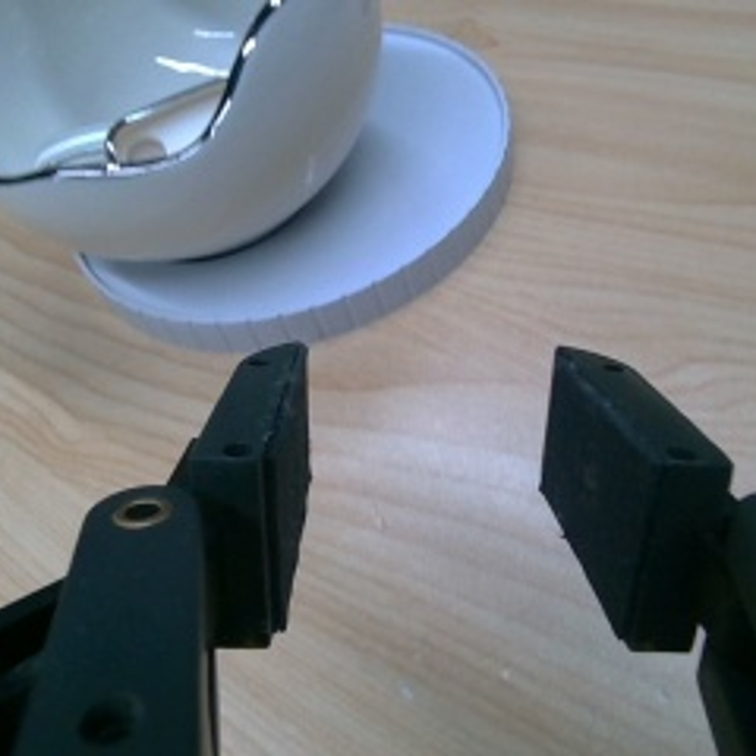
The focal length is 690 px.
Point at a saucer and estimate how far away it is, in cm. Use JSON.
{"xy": [392, 228], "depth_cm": 22.0}
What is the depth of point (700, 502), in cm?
7.4
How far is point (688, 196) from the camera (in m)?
0.221
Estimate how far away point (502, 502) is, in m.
0.175
